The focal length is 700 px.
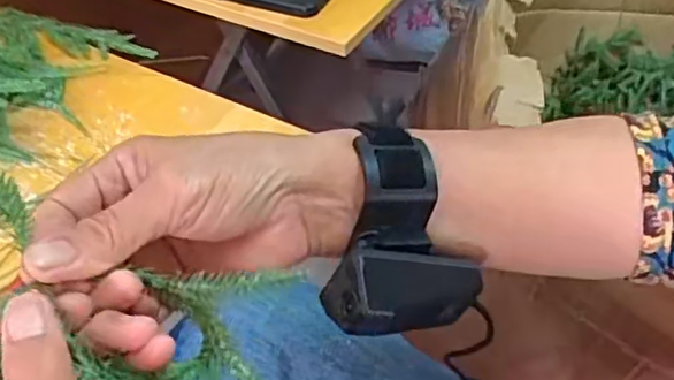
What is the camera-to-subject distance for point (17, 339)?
9.77 inches

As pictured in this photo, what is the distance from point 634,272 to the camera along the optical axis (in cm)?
35.7

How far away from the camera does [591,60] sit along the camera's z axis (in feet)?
4.176

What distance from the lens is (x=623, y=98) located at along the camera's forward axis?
3.942 ft

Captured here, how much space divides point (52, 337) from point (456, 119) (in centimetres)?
63.0

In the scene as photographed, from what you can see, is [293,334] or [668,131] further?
[293,334]

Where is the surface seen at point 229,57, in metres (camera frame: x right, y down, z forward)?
(-0.161, -0.198, 1.039)

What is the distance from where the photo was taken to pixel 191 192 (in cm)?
27.5

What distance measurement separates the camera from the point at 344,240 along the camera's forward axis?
0.314 m

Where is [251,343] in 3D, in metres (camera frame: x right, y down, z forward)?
(-0.055, 0.098, 0.447)

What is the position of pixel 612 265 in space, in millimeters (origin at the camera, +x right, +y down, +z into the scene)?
(138, 38, 357)

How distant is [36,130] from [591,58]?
99.6cm

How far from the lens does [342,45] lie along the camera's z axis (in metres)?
0.695

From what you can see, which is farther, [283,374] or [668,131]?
[283,374]

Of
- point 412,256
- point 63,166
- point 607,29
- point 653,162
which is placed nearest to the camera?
point 412,256

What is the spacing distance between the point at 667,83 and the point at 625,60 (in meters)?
0.090

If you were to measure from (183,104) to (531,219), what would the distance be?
0.394m

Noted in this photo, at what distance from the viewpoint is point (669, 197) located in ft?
1.106

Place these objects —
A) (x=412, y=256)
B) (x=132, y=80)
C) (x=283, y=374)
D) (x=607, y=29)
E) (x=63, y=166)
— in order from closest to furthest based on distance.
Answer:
(x=412, y=256) → (x=283, y=374) → (x=63, y=166) → (x=132, y=80) → (x=607, y=29)

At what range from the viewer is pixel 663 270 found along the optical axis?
1.153ft

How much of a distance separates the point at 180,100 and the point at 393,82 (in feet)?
2.812

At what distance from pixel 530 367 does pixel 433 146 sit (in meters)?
0.462

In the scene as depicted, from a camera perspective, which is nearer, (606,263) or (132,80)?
(606,263)
